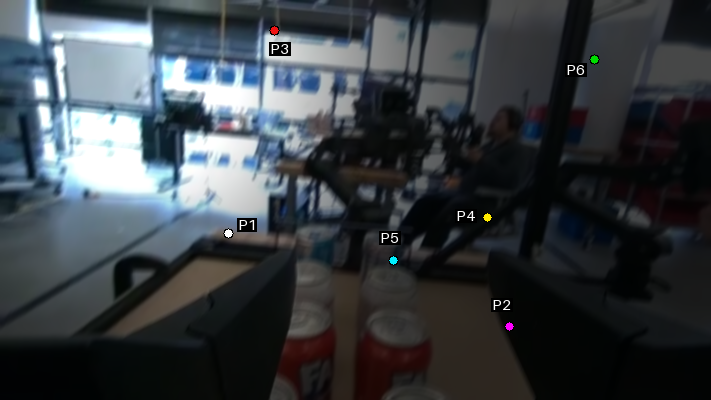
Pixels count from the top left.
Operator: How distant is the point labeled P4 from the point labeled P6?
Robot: About 4228 millimetres
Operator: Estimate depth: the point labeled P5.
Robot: About 476 millimetres
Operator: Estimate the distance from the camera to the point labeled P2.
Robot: About 93 millimetres
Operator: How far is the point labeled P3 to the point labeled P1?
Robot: About 4165 millimetres
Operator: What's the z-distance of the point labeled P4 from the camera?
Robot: About 755 millimetres
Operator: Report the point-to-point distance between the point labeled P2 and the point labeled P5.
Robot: About 386 millimetres
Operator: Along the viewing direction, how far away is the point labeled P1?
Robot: About 929 millimetres
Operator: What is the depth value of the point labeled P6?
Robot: About 3904 millimetres
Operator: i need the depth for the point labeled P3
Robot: About 4395 millimetres
